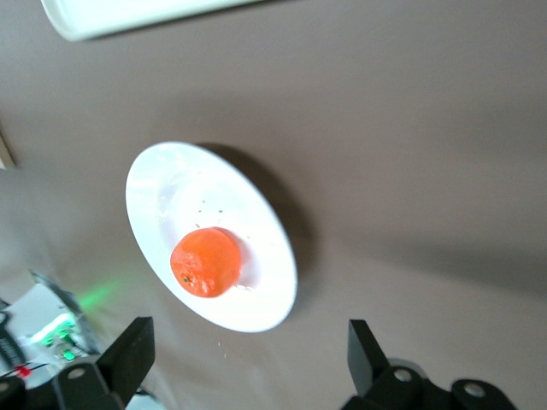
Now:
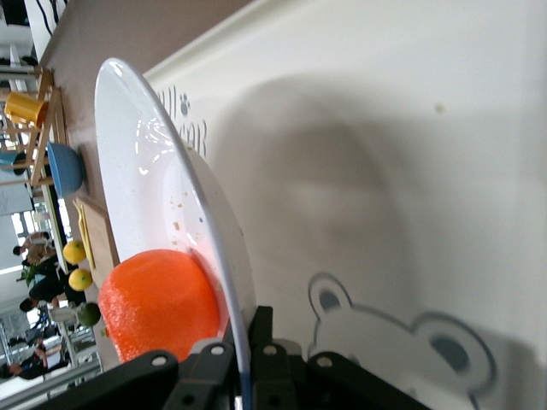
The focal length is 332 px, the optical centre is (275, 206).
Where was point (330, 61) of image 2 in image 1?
out of view
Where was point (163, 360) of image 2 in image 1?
on the gripper
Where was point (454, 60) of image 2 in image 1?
out of view
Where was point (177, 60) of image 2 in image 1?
out of view
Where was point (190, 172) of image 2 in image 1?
moved
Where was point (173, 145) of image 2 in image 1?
moved
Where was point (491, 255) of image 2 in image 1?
out of view
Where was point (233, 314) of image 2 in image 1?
moved
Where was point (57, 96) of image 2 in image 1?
out of view
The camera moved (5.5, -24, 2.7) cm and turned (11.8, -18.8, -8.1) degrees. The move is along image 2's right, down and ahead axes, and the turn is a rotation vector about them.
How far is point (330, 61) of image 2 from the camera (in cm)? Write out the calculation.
In image 1: out of view, so can't triangulate
Depth by eye ~ 15.7 cm
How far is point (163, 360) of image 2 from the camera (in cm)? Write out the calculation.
In image 1: it moves with the camera, so can't triangulate
Depth by eye ~ 11.0 cm
